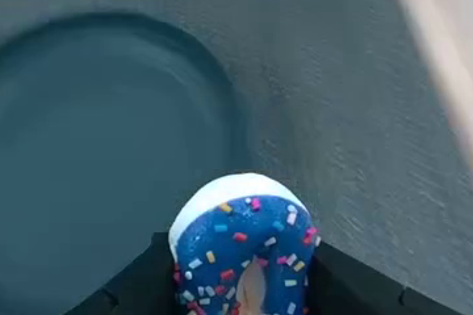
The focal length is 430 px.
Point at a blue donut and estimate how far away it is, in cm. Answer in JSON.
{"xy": [243, 282], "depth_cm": 9.1}
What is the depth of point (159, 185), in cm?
23.4
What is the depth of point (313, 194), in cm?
22.5
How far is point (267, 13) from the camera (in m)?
0.277
